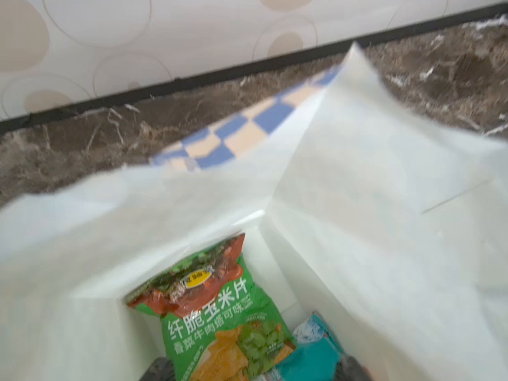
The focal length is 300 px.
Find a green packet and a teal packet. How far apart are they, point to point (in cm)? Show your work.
Green packet: pixel (228, 337), depth ≈ 29.2 cm
Teal packet: pixel (303, 374), depth ≈ 29.4 cm
Gap in the image plane ≈ 8.1 cm
Depth gap = 29.4 - 29.2 = 0.2 cm
Straight-line distance = sqrt(gap in the image plane^2 + depth gap^2) = sqrt(8.1^2 + 0.2^2) = 8.1 cm
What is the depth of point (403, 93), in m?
0.43
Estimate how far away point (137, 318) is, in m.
0.28
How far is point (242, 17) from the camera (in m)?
0.39
